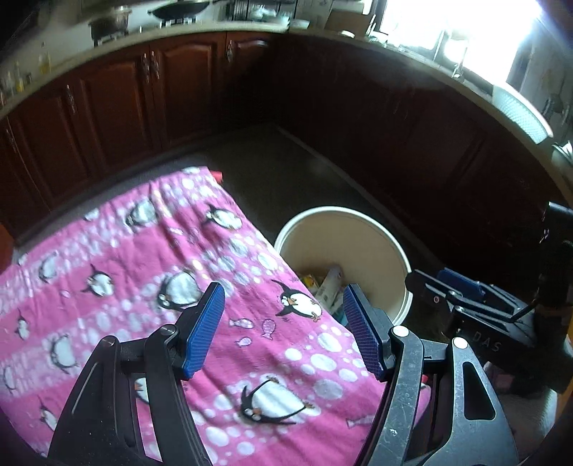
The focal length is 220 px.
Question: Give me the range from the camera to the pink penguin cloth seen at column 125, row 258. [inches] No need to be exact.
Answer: 9 in

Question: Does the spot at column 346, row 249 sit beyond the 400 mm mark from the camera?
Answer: yes

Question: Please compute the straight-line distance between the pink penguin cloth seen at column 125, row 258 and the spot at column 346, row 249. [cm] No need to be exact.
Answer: 44 cm

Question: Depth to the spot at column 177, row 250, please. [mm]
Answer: 240 mm

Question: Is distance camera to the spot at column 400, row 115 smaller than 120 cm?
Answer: yes

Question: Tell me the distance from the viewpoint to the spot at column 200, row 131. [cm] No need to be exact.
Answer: 115 cm

